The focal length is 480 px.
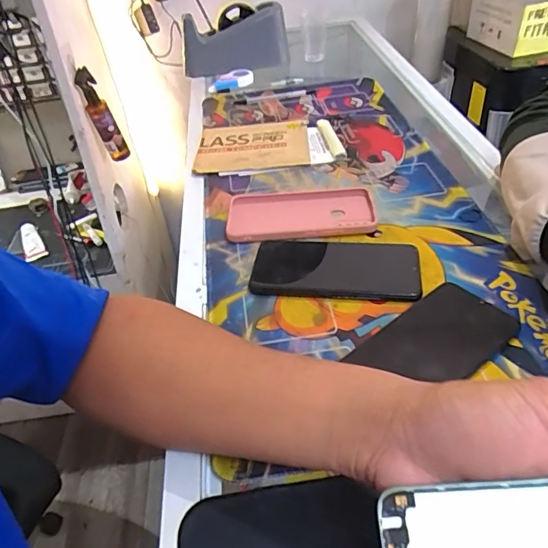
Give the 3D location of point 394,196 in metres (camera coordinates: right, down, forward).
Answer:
(0.139, -0.089, 0.557)

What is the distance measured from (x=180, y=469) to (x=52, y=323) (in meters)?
0.132

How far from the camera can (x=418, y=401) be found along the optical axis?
235 millimetres

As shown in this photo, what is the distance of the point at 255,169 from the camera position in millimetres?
620

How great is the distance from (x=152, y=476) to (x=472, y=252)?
1.295 metres

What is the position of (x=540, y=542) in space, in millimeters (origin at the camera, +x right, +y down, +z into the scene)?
(114, 115, 208)

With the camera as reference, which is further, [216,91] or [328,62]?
[328,62]

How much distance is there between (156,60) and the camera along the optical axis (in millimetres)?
1065

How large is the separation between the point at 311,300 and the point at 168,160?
3.126ft

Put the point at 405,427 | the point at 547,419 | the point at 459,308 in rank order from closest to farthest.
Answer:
the point at 547,419 < the point at 405,427 < the point at 459,308

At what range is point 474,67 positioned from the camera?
3.348ft

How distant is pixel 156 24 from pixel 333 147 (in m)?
0.599

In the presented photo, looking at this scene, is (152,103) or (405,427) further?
(152,103)

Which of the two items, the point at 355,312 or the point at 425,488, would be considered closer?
the point at 425,488

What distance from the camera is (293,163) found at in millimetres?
624

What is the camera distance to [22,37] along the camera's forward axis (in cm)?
92.4

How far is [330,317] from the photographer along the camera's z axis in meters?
0.420

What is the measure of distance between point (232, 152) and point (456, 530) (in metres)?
0.542

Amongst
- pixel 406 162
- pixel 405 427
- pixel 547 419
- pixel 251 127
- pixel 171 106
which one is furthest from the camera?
pixel 171 106

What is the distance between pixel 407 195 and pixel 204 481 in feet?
1.250

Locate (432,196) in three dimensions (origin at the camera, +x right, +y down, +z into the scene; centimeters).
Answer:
(17.9, -8.7, 54.5)

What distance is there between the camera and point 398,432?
0.236 meters

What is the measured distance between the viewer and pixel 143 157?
1.289 m
